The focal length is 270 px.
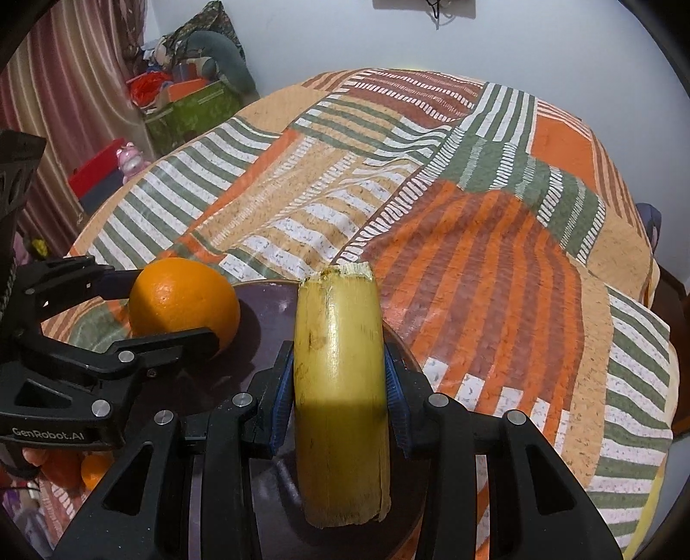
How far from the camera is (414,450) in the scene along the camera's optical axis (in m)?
0.063

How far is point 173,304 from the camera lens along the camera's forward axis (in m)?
0.107

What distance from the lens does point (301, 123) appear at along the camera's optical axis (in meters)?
0.305

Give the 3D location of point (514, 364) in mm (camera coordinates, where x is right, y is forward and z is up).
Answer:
(101, 123, -45)

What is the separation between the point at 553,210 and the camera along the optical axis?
0.194 metres

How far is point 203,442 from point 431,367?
0.116m

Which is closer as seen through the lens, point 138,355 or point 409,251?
point 138,355

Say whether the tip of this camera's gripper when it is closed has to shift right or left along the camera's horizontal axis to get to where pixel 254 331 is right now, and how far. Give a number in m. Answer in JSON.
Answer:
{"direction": "left", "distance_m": 0.052}

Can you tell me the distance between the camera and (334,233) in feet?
0.639

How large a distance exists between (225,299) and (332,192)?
0.447 feet

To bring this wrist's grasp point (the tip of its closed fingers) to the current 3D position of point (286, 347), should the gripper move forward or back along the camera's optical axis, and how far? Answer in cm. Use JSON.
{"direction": "back", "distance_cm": 2.0}

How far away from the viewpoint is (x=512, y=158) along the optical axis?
23.5 cm

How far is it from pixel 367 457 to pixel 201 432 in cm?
5.6

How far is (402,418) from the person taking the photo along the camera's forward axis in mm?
74

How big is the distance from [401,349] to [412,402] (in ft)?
0.189

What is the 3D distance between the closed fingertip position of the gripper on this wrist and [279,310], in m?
0.053

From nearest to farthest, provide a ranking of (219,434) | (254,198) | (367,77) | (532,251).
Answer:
(219,434)
(532,251)
(254,198)
(367,77)

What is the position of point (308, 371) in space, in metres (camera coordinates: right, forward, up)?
(-0.010, 0.092, -0.031)

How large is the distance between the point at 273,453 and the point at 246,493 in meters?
0.019

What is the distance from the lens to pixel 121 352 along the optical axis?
75 mm

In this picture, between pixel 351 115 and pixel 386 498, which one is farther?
pixel 351 115

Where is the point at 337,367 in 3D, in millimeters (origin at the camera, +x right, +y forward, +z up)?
(0, 89, -28)

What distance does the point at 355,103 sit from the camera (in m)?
0.308

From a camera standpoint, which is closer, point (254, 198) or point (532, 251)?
point (532, 251)

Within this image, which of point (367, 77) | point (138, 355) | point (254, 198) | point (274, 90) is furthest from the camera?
point (274, 90)

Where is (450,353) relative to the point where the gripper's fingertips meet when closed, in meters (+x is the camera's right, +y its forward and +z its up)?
(0.061, 0.007, -0.001)
